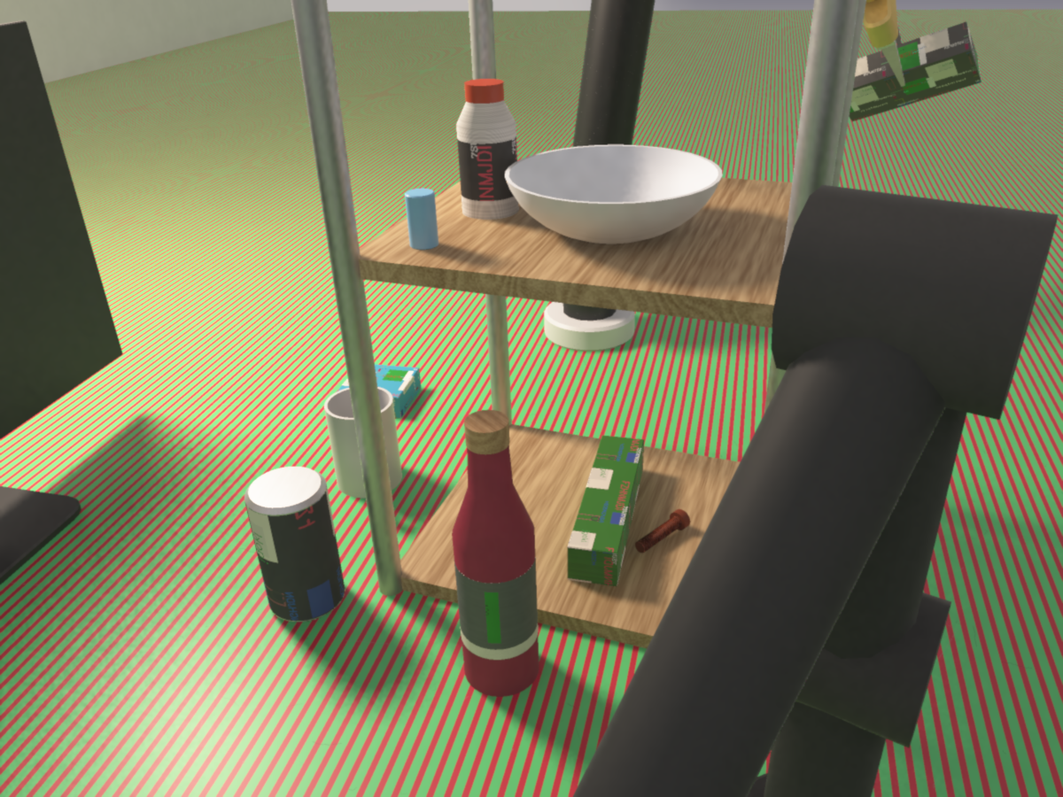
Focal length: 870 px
Is the can at pixel (296, 543) in excess of 100 cm from the lens? Write 1 for yes and 0 for no.

0

How far is the cylinder at pixel (422, 219) from where the picture was taken? Use cm. A rough figure will do. Digits only.

63

More than 100 cm between the camera and the bottle at pixel (495, 566)? Write 1 for yes and 0 for no.

0

